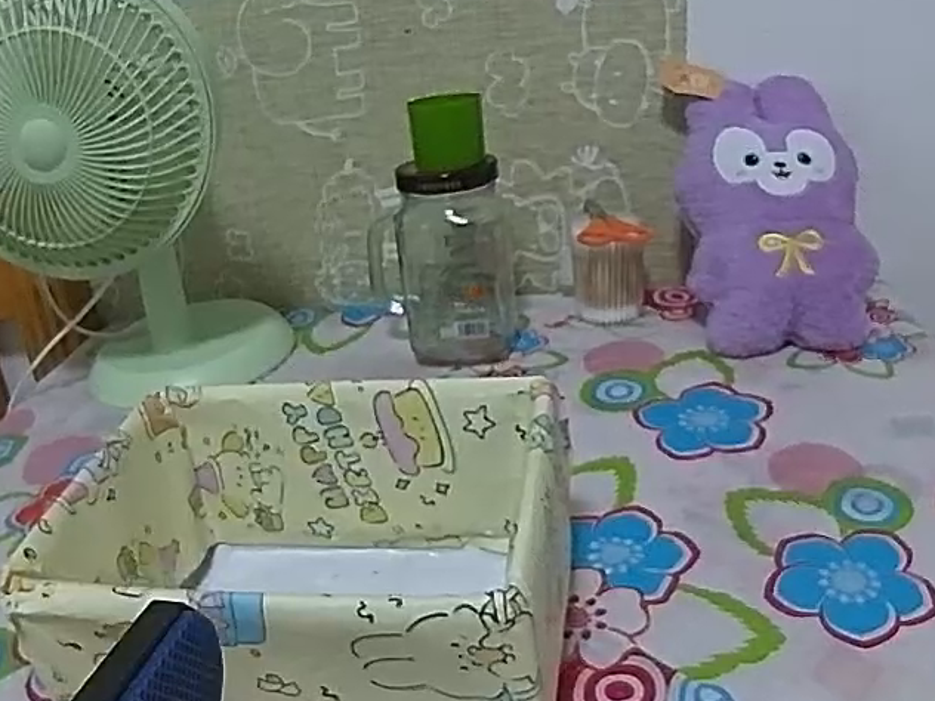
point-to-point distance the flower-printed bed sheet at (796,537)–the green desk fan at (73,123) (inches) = 19.0
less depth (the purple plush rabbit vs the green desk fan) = green desk fan
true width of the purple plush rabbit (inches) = 4.7
